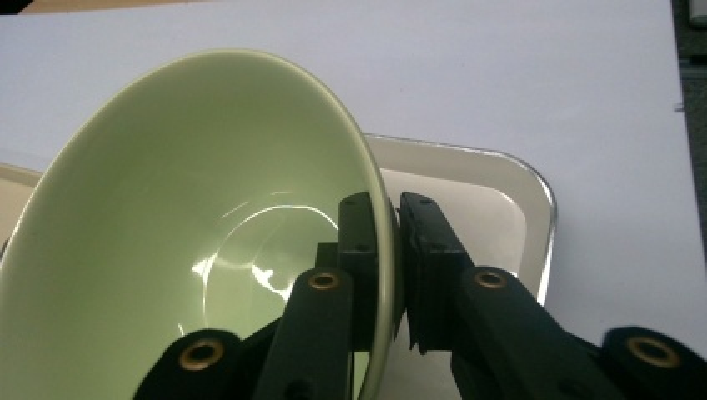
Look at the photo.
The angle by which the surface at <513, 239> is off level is 3 degrees.
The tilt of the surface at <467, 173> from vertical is 24 degrees.
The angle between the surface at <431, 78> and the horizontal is 0 degrees.
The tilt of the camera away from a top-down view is 35 degrees.
